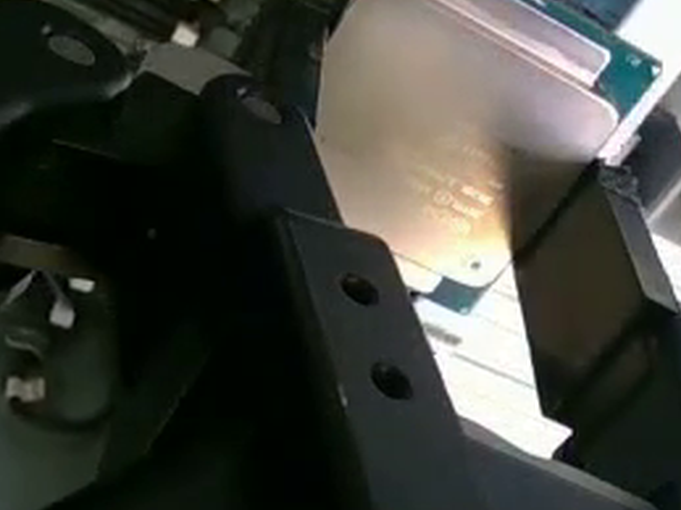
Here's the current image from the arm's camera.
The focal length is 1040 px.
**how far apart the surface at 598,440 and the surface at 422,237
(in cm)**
4.4 centimetres.

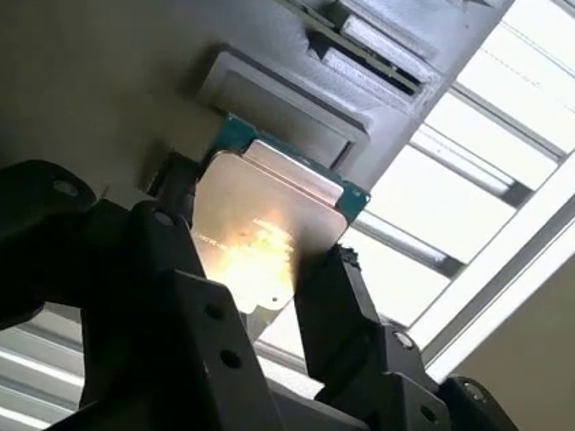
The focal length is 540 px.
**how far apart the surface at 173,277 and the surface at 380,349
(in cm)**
5.1 centimetres.

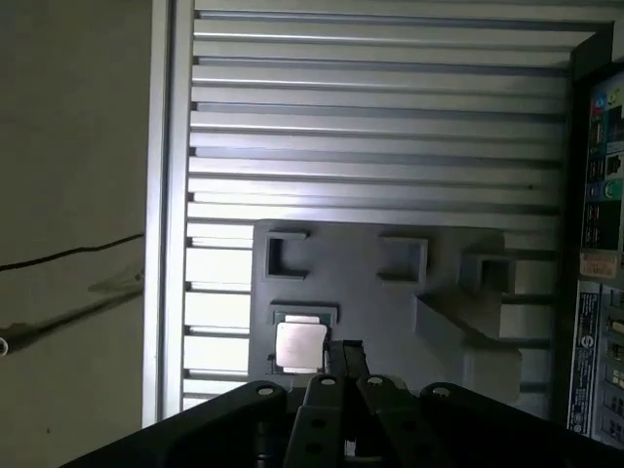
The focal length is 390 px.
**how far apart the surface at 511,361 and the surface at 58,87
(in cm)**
139.3 centimetres.

